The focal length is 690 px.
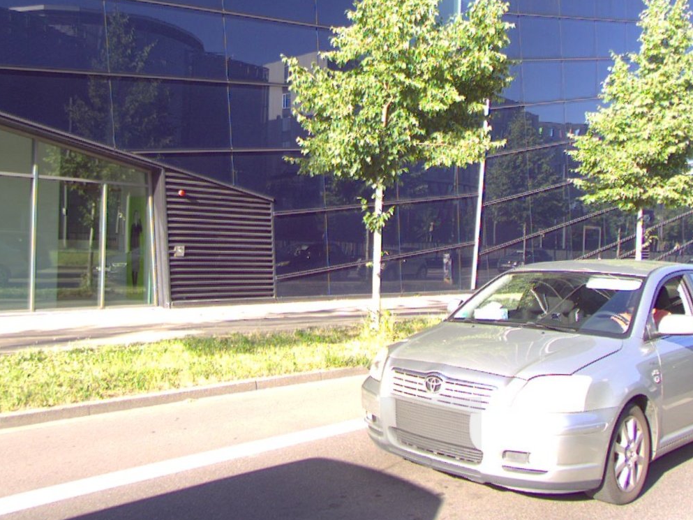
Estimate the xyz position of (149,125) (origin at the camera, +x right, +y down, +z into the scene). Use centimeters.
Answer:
(-369, -241, 1260)

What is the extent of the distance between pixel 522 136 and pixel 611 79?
12.4 feet

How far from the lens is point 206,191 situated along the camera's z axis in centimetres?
1359

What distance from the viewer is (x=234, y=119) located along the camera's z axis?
46.2 feet

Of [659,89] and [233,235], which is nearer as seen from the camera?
[233,235]

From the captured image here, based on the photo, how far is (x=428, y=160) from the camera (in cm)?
1084

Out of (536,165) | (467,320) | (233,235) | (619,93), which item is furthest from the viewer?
(536,165)

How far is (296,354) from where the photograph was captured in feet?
29.3

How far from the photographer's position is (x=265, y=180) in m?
14.8

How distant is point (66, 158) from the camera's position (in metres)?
16.6

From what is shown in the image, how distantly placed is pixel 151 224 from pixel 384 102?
5250 millimetres

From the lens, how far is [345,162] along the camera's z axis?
10.7 metres

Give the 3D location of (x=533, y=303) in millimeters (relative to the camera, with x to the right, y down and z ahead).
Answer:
(1592, 362, 6275)

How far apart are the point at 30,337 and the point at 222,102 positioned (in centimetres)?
665

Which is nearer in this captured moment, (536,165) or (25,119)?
(25,119)

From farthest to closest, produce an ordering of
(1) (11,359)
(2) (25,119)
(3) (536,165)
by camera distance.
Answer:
(3) (536,165)
(2) (25,119)
(1) (11,359)

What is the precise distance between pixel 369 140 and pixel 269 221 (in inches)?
207

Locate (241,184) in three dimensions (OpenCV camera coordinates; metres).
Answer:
(-2.19, -1.52, 14.28)

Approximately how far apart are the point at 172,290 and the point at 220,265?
4.06 feet

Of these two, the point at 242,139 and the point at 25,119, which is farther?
the point at 242,139

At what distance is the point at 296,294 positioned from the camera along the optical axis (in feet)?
50.7

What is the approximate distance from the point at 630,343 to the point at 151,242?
33.3ft

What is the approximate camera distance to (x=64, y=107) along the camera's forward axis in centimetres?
1132
